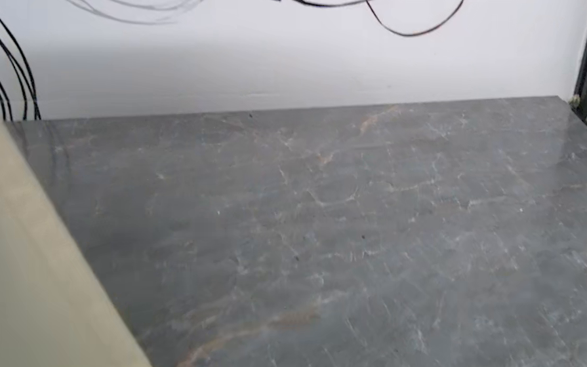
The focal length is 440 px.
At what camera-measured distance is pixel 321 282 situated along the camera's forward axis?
0.287m

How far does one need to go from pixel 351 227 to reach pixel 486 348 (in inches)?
5.10

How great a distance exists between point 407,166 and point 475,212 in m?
0.079

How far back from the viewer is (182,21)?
49.8 cm

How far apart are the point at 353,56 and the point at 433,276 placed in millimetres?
287

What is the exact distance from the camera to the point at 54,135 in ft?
1.632

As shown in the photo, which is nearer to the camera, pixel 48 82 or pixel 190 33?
pixel 190 33

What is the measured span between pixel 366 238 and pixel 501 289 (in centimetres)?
10.0

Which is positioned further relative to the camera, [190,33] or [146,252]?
[190,33]

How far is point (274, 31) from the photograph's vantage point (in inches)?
19.24

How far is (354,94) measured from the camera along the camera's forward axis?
1.665 ft

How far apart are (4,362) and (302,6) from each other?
0.391 meters

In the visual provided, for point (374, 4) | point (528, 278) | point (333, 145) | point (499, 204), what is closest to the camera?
point (528, 278)

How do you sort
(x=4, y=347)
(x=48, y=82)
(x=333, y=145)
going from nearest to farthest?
(x=4, y=347)
(x=333, y=145)
(x=48, y=82)

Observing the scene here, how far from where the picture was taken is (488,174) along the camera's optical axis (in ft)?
1.156

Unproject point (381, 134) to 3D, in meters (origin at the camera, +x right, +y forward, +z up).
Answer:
(0.088, 0.426, 0.045)

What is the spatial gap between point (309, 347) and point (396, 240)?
3.82 inches

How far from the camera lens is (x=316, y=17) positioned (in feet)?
1.559

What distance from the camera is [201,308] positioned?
28.8 centimetres

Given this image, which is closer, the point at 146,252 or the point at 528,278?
the point at 528,278

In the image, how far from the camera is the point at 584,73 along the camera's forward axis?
450mm

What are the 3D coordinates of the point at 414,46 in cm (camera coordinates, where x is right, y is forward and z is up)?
(13.5, 47.3, 14.2)

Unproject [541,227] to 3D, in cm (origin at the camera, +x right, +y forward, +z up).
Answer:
(18.2, 29.0, -3.0)
